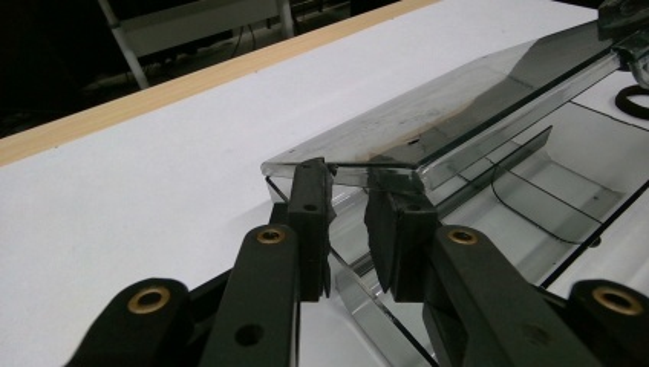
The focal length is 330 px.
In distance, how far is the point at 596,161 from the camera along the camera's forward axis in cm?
20.8

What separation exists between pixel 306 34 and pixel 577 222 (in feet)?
1.370

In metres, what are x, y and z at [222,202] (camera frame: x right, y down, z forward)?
(-0.070, 0.013, 0.228)

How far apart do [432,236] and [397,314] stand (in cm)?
9.9

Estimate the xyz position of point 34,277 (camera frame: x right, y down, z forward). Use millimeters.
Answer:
(-173, 56, 197)

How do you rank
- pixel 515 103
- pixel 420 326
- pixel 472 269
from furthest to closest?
pixel 420 326
pixel 515 103
pixel 472 269

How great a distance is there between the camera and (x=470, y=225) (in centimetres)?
19.8

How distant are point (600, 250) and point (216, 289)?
0.682 feet

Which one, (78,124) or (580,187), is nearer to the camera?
(580,187)

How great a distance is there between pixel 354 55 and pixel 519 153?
0.731 ft

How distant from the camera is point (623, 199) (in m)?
0.204

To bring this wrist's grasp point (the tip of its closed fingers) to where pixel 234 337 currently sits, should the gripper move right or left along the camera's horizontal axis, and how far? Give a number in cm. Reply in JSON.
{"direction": "left", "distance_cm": 2.3}

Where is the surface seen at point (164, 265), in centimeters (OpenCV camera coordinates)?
(-9.5, 4.8, 19.6)

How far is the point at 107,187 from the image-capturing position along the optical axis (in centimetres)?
24.8

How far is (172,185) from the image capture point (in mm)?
245

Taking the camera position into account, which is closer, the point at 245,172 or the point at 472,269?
the point at 472,269

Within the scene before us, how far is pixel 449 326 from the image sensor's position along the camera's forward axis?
0.071 meters

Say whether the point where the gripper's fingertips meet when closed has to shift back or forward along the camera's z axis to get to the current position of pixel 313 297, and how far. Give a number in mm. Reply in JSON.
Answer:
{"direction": "back", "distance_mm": 29}

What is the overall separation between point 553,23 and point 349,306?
43.4 cm

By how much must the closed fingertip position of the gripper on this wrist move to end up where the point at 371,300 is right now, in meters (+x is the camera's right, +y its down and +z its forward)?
(0.008, 0.037, 0.014)

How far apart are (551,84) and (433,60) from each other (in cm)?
24.4

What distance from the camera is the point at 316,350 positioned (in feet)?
0.512

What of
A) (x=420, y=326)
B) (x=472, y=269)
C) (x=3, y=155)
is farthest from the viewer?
(x=3, y=155)

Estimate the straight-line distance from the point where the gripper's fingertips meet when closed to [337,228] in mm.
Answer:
93

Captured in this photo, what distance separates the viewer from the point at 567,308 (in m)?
0.060

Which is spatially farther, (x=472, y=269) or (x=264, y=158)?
(x=264, y=158)

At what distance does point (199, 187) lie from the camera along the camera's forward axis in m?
0.241
